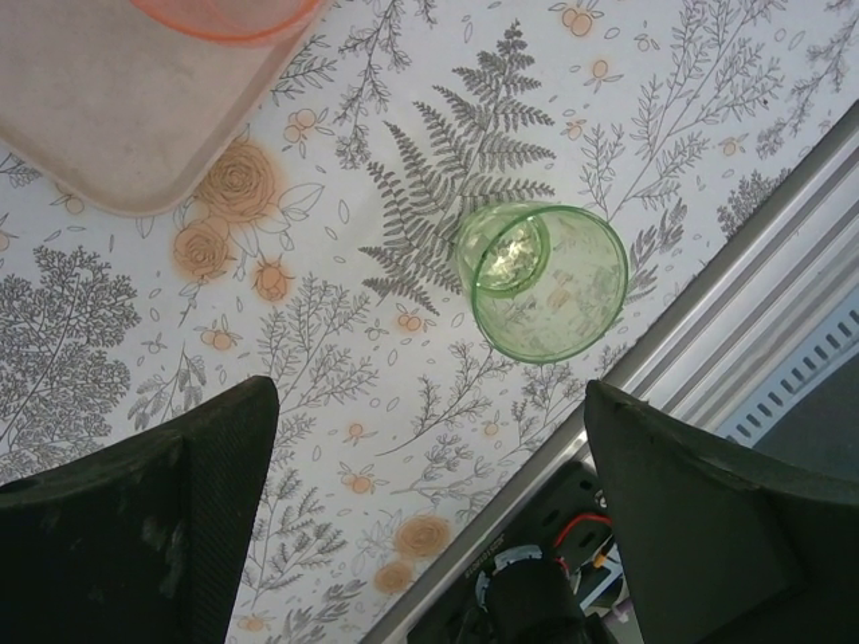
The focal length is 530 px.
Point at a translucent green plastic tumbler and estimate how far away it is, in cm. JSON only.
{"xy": [544, 271], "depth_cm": 30.7}
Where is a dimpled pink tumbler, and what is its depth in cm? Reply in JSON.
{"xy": [246, 23], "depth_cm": 24.0}
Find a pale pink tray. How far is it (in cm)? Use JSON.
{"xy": [124, 106], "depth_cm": 24.4}
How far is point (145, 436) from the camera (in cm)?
9.9
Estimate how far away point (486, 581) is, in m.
0.39
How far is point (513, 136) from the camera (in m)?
0.28
